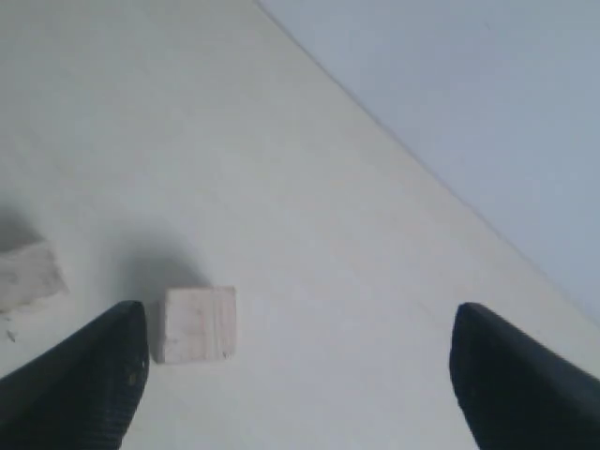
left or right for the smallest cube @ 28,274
left
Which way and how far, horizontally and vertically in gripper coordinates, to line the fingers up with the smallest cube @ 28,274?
Shift 17.4 centimetres to the left and 7.7 centimetres down.
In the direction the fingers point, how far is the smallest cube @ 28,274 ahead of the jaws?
I'd say 17.1 centimetres.
